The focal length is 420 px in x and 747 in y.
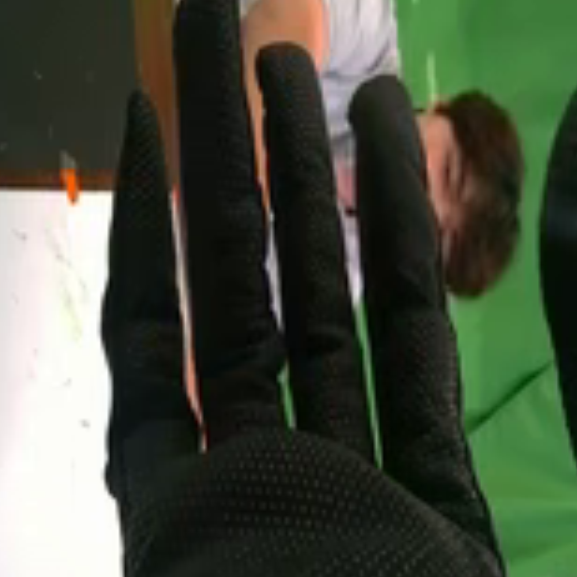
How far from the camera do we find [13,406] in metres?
0.213

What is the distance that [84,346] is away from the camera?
279mm

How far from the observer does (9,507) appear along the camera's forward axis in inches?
8.17

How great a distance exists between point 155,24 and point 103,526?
298mm

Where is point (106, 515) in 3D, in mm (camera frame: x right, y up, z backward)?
(-128, -89, -294)

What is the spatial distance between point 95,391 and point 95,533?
53mm

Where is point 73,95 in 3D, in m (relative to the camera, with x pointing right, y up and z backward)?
(-0.146, 0.074, -0.283)

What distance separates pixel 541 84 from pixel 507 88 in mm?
106

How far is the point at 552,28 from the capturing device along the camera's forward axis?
1264mm

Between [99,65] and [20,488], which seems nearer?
[20,488]

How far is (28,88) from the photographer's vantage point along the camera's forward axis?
0.238 m

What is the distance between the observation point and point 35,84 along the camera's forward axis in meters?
0.245

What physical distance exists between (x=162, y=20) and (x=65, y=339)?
28.4cm

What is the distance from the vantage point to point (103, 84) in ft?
1.063

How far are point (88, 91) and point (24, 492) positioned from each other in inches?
6.44

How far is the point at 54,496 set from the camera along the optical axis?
241 mm

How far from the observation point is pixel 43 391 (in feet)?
0.774

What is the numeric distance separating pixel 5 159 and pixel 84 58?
100 millimetres

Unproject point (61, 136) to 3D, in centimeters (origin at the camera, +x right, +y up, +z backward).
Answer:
(-14.6, 5.5, -26.8)

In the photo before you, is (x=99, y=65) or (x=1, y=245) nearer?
(x=1, y=245)
